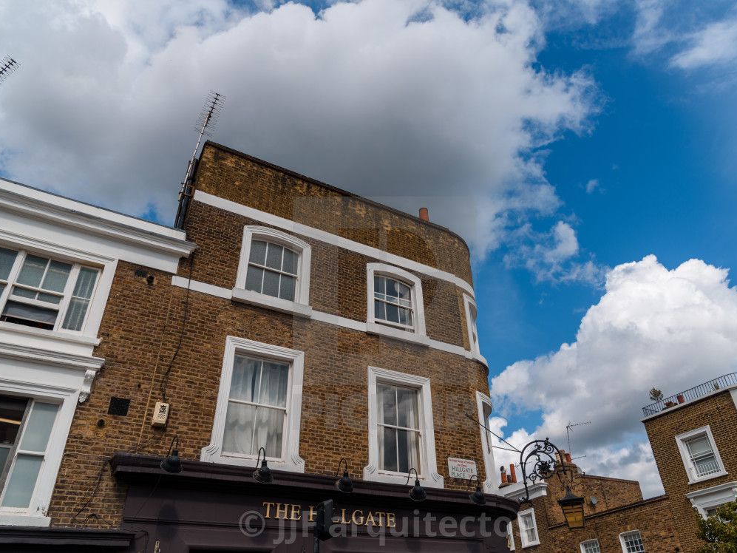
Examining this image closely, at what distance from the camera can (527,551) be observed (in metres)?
26.3

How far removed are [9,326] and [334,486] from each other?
611cm

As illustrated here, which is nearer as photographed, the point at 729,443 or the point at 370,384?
the point at 370,384

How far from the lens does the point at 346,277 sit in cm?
1241

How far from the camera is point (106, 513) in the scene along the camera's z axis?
7698 millimetres

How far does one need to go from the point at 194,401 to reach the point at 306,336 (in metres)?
2.72

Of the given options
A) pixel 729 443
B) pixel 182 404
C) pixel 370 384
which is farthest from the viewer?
pixel 729 443

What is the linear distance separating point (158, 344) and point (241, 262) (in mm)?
2520

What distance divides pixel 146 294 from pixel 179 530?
13.9 feet

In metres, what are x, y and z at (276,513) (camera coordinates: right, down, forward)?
(-1.61, 4.15, 8.79)

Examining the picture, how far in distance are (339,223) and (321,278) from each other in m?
1.85

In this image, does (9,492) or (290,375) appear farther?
(290,375)

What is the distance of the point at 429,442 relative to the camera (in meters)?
11.2

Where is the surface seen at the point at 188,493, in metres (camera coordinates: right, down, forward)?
(-2.93, 3.54, 8.22)

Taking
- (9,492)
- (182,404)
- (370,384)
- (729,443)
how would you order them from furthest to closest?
(729,443) → (370,384) → (182,404) → (9,492)

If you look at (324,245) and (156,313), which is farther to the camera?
(324,245)

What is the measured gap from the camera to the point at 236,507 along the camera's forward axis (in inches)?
334

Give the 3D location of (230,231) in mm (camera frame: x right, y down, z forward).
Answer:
(-3078, -998, 11236)

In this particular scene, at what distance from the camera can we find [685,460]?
779 inches

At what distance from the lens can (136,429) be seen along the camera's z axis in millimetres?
8496

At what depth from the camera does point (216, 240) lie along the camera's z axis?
10962 millimetres

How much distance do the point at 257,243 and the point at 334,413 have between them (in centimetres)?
429

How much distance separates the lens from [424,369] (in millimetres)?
12233
